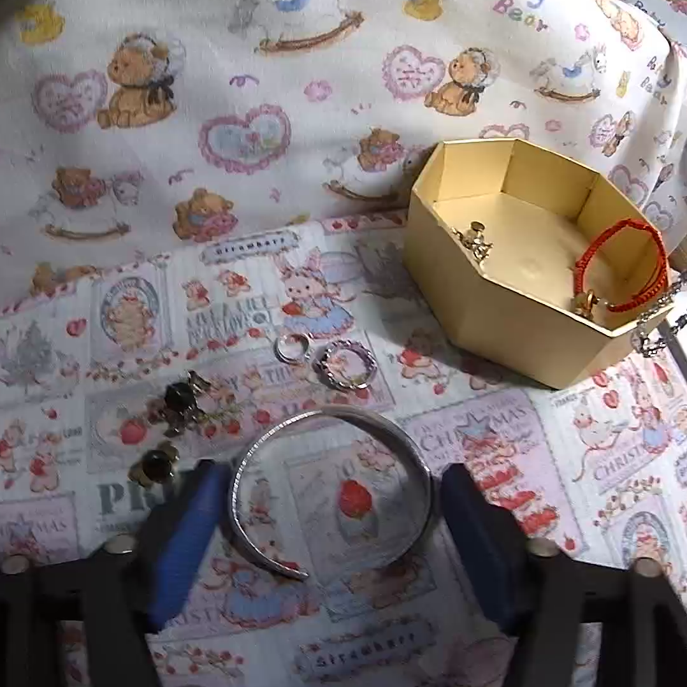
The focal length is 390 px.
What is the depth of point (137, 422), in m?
0.131
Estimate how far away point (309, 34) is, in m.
0.101
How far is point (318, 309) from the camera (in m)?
0.158
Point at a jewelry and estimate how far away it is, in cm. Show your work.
Location: (347, 384)
Edges: (322, 351), (371, 379)
Size in pixels = sqrt((371 - 322)^2 + (379 - 351)^2) = 56 px
Actual size ≈ 2.1 cm
Distance from the camera = focal length * actual size / size in pixels = 390 * 2.1 / 56 = 14.6 cm
